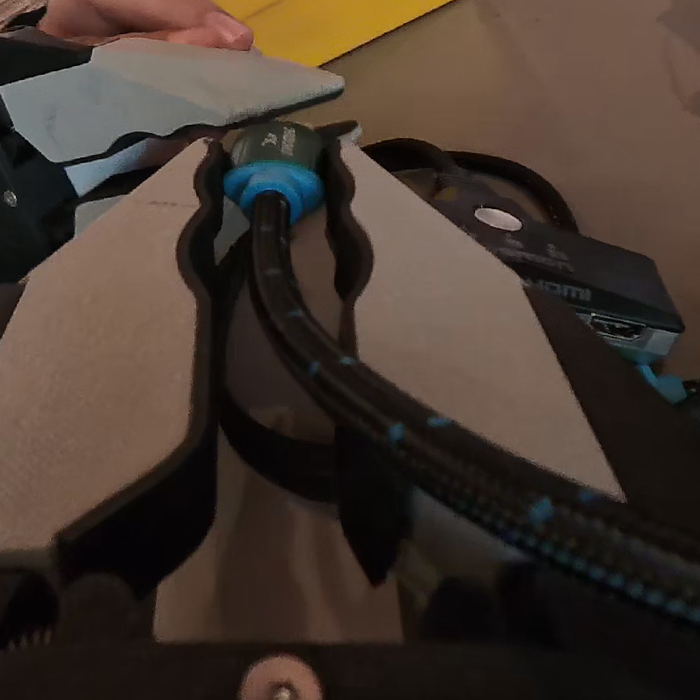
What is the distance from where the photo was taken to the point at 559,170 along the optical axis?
0.28 metres

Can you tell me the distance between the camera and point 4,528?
0.218ft

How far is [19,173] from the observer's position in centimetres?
19.9

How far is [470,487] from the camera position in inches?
2.90

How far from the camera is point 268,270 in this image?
0.11 meters

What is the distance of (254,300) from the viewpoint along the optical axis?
0.10m

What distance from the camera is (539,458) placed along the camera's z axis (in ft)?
0.26

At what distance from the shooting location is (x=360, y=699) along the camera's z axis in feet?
0.18

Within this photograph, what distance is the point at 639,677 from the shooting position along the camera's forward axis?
0.06 meters
